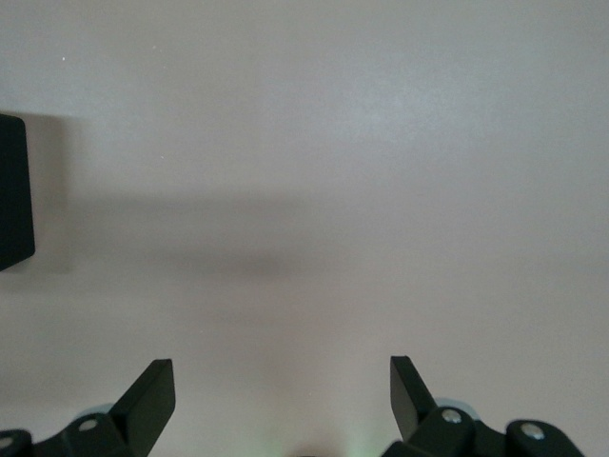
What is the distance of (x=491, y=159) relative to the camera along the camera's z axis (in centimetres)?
53.6

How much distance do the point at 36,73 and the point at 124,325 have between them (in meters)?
0.420

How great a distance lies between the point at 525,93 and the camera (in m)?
0.513

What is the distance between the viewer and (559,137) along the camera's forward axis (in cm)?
52.3

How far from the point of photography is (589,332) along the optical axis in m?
0.585

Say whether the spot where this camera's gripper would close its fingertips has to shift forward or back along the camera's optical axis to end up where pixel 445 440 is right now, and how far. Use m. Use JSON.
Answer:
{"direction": "back", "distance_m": 0.069}

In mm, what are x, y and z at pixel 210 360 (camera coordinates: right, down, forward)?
(-168, 228, 643)

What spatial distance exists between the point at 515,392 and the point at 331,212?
43.9 centimetres

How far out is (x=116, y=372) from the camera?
661 mm

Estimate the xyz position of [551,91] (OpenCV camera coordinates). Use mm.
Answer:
(342, -193, 510)

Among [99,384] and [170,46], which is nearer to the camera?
[170,46]

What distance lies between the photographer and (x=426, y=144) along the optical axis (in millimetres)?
537

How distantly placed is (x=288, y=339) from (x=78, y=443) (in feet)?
1.783

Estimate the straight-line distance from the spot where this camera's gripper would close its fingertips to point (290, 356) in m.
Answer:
0.493

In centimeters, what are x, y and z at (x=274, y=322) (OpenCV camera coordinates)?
(-5.4, 15.5, 61.8)

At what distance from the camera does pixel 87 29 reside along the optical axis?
0.531 metres

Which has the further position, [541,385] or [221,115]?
[541,385]

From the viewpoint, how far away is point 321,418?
2.150ft

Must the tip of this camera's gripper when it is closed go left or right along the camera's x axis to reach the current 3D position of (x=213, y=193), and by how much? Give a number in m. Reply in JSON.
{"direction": "left", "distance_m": 0.135}

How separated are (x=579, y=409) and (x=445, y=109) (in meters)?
0.550

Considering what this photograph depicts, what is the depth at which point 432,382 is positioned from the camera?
0.623 metres

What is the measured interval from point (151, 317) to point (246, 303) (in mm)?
171

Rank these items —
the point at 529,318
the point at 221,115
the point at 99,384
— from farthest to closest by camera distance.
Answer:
the point at 99,384, the point at 529,318, the point at 221,115

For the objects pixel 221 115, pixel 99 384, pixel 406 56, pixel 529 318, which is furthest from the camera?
pixel 99 384

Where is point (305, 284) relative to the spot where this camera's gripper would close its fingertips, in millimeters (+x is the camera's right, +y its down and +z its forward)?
(9, 28, 434)

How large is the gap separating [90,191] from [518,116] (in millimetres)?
659

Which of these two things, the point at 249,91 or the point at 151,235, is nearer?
the point at 249,91
